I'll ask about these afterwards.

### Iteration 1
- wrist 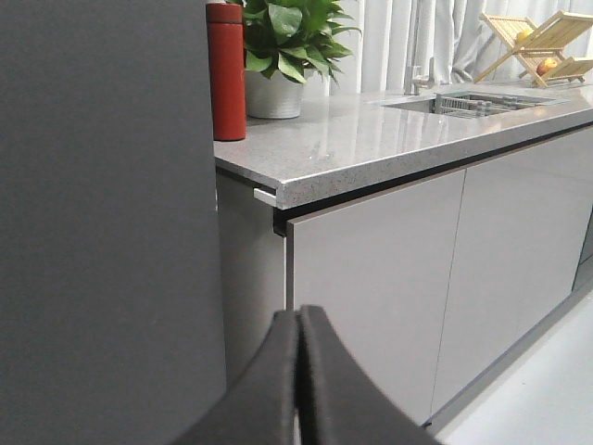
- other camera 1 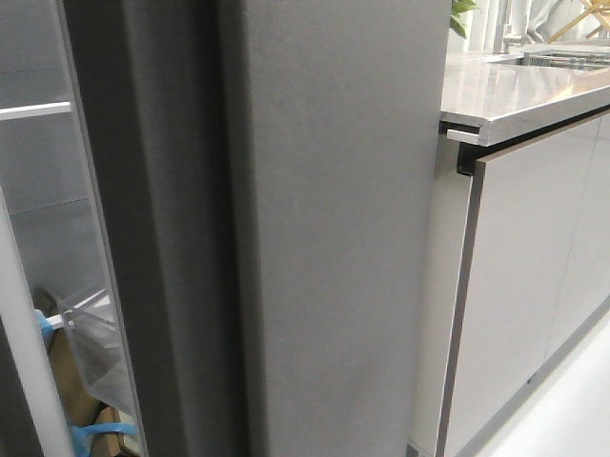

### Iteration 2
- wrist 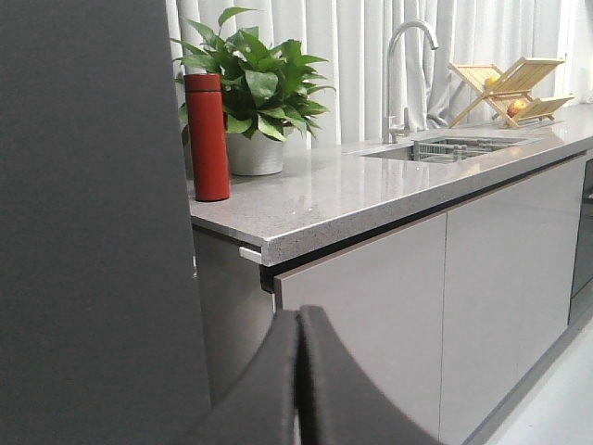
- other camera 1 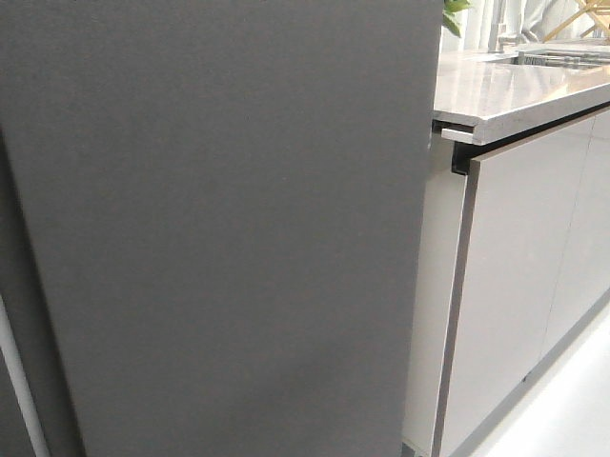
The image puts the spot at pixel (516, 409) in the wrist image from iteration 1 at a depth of 146 centimetres.
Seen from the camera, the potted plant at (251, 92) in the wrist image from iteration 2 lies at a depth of 104 centimetres.
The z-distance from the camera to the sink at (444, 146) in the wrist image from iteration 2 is 180 centimetres.
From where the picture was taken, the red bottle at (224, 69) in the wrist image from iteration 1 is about 85 centimetres away.
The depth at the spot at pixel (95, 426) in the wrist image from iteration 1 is 55 centimetres.
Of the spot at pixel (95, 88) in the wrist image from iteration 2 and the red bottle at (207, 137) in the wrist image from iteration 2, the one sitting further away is the red bottle at (207, 137) in the wrist image from iteration 2.
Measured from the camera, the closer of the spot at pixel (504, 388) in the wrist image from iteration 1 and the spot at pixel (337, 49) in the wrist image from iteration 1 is the spot at pixel (337, 49) in the wrist image from iteration 1.
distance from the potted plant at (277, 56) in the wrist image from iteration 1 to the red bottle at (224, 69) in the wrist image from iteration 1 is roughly 22 centimetres
